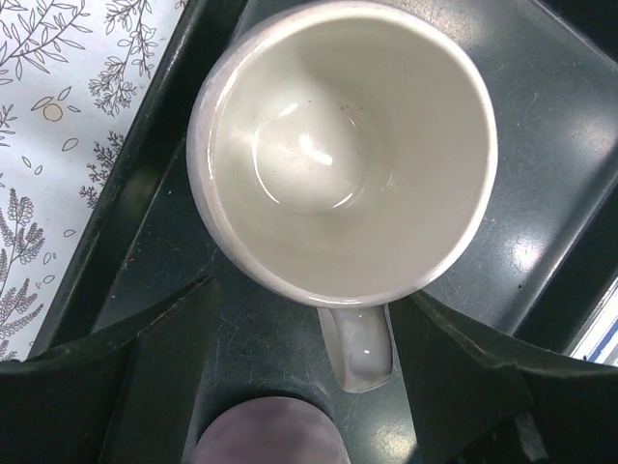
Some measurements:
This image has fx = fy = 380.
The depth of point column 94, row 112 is 16.1 cm.
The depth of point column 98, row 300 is 17.5 cm.
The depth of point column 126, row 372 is 7.5 cm.
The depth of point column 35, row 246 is 17.0 cm.
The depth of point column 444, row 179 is 11.6 cm.
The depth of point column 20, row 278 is 17.2 cm.
